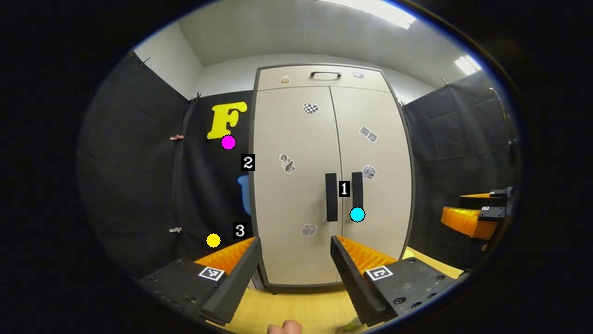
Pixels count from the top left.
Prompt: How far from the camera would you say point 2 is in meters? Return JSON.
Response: {"value_m": 0.880}

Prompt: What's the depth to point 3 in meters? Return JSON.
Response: {"value_m": 0.720}

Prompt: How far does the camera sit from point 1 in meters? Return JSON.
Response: {"value_m": 0.306}

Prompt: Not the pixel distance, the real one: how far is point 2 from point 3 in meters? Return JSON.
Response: {"value_m": 0.719}

